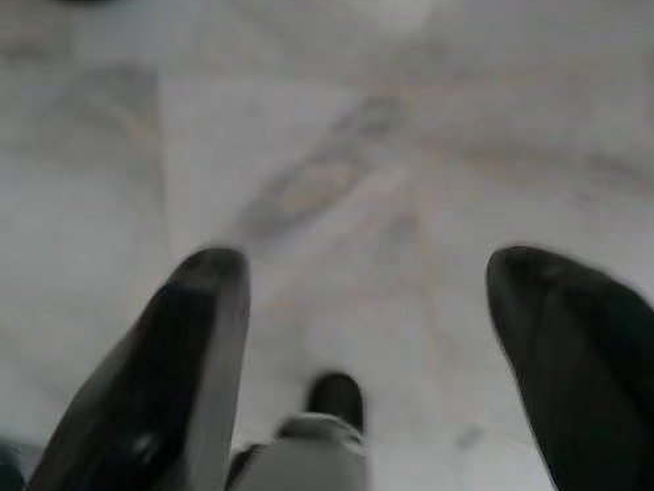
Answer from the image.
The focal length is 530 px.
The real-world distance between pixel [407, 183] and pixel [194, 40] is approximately 14.9 inches.
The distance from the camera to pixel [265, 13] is 29.8 inches.
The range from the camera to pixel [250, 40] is 29.6 inches.
